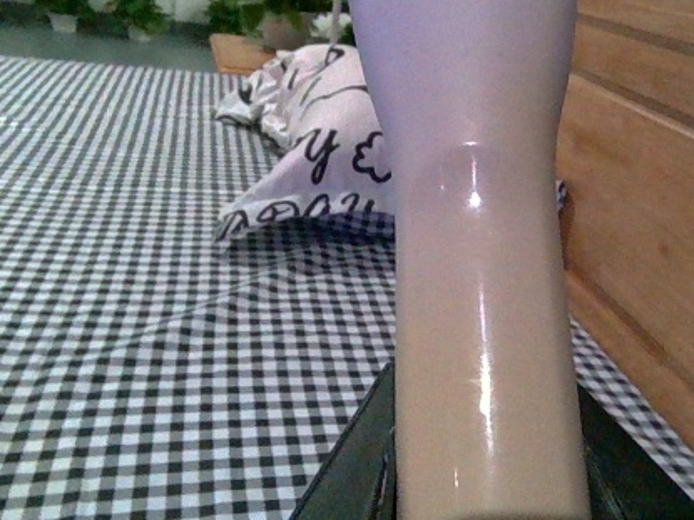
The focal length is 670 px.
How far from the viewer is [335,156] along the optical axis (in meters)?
0.806

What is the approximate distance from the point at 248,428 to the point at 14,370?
0.198 meters

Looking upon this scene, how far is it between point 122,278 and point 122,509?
0.318m

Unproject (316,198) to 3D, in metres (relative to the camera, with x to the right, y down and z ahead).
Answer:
(-0.035, -0.075, 0.809)

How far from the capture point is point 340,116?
834mm

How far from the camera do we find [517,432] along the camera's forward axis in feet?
0.243

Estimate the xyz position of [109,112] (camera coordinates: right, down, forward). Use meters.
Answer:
(-0.423, -0.265, 1.232)

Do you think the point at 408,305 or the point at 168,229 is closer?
the point at 408,305

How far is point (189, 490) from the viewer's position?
18.29 inches

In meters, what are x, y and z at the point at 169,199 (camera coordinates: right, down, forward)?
(-0.236, -0.081, 0.920)

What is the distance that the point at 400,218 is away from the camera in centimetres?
9.3

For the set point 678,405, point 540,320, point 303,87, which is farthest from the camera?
point 303,87

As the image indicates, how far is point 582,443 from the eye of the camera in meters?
0.078

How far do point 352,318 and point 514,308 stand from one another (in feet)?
2.017

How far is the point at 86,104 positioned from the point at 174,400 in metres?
0.882

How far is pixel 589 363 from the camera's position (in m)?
0.684

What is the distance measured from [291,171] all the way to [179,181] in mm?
247

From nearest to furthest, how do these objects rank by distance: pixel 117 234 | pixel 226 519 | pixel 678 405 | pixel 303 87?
pixel 226 519 → pixel 678 405 → pixel 117 234 → pixel 303 87

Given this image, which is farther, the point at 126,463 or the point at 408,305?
the point at 126,463

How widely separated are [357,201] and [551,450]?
0.756m

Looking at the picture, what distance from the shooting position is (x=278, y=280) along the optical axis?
29.53 inches

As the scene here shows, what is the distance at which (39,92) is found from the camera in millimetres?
1297

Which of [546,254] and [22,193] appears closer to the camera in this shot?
[546,254]
